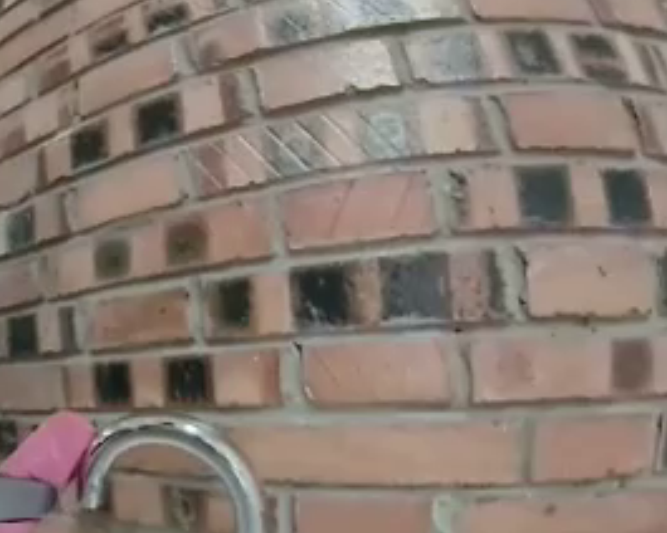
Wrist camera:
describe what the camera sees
A reddish brick-patterned wall with dark square patches fills the view, with a shiny curved metal tube and a pink object at the lower left.
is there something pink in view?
Yes, at the lower left
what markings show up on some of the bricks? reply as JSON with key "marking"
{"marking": "dark, roughly square patches"}
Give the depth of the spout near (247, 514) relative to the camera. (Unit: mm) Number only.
206
